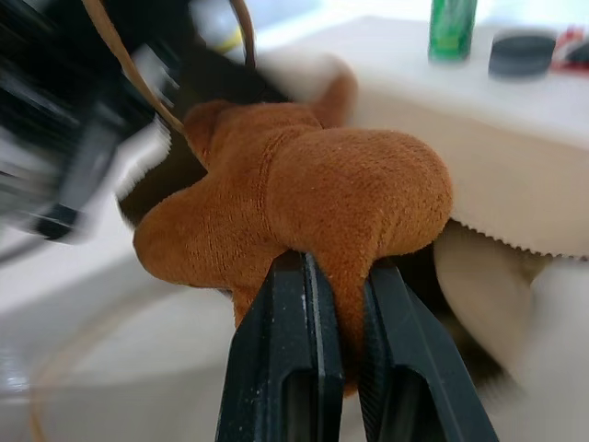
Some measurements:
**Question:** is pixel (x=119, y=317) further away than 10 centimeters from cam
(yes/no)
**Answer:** Yes.

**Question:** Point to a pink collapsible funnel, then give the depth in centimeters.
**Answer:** I'd need a view that shows the pink collapsible funnel, and this one doesn't.

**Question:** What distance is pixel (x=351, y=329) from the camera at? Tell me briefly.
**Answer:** Estimated at 6.9 centimeters.

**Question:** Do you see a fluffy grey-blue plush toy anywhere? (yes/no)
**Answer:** No.

